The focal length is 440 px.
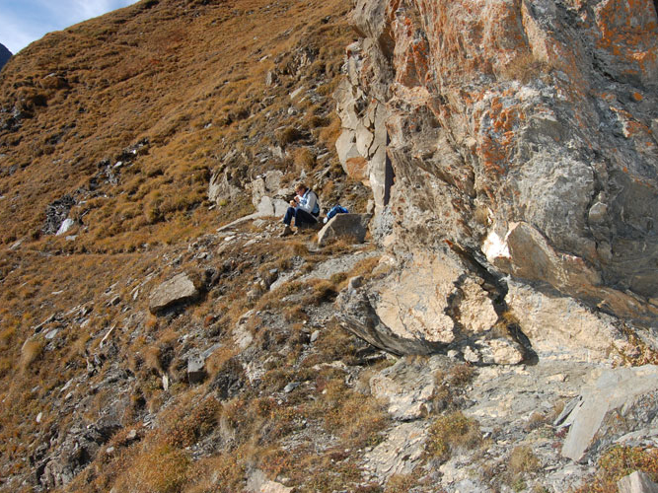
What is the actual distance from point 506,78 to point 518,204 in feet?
5.64

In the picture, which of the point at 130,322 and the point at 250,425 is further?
the point at 130,322

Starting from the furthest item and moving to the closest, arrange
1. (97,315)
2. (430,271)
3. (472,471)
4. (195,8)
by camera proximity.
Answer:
(195,8), (97,315), (430,271), (472,471)

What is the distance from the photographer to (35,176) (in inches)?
1292

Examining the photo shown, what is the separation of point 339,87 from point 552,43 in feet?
51.2

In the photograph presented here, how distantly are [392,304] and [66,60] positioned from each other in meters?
52.2

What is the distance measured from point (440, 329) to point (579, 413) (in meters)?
2.55

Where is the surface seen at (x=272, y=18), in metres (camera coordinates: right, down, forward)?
(-6.01, -24.48, 46.86)

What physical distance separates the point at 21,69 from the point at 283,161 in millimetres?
41445

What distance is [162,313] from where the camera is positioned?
1300 centimetres

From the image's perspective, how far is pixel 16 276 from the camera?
884 inches

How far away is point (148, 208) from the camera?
23.5 metres

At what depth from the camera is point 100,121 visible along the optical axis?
37.8 m

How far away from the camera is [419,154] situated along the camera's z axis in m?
7.48

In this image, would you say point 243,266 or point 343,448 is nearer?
point 343,448

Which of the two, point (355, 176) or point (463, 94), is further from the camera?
point (355, 176)

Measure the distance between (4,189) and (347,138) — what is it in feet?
97.3

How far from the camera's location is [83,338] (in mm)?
14748

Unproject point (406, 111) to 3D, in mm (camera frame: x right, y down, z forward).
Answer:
(1441, -2486, 8051)

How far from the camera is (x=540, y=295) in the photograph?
20.4ft

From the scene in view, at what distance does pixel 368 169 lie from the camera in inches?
614

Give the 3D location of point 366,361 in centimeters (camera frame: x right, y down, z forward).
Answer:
(72, 221, 838)

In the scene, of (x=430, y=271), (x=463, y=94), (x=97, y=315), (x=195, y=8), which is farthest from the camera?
(x=195, y=8)
